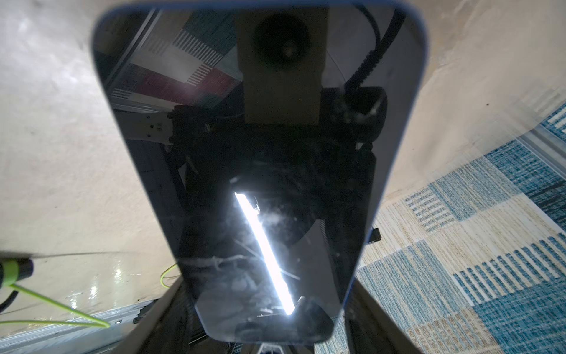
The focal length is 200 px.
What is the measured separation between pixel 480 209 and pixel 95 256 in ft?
2.130

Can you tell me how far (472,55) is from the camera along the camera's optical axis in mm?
119

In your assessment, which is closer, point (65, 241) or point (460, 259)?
point (65, 241)

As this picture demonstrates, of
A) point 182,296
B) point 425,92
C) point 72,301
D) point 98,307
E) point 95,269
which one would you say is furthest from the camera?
point 98,307

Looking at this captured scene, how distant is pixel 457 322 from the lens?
15.98 inches

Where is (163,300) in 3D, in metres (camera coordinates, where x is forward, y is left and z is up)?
(0.076, 0.042, -0.046)

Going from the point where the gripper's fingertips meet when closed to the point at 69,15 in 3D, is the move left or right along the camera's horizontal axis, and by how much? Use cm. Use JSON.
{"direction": "left", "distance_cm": 4.9}

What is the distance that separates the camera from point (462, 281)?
0.418m

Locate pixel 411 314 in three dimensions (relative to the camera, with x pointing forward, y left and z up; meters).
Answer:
(0.448, -0.312, -0.304)

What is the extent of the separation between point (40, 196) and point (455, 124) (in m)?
0.316

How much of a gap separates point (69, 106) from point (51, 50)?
0.017m

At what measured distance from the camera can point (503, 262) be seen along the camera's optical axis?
1.293 feet

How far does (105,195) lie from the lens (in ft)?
0.321

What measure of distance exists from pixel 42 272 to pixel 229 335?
0.136m

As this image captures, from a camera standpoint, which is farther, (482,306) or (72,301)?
(482,306)

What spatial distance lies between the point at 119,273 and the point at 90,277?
0.021 meters

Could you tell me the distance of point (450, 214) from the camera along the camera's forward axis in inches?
17.93

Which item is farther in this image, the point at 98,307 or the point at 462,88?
the point at 98,307

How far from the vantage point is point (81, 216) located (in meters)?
0.103

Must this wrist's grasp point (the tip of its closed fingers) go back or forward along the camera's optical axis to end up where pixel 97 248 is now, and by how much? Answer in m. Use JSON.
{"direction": "forward", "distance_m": 0.038}

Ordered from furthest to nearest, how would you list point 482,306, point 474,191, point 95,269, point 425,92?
point 474,191 → point 482,306 → point 95,269 → point 425,92

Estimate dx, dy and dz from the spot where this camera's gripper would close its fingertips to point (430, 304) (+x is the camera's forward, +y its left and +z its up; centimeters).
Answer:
(34.0, -34.6, -22.5)

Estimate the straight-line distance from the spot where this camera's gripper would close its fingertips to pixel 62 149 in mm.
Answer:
99

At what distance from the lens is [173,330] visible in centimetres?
7.7

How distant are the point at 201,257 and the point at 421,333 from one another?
582 mm

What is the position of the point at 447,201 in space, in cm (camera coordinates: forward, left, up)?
(46.3, -40.8, -6.5)

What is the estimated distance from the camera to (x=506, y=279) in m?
0.387
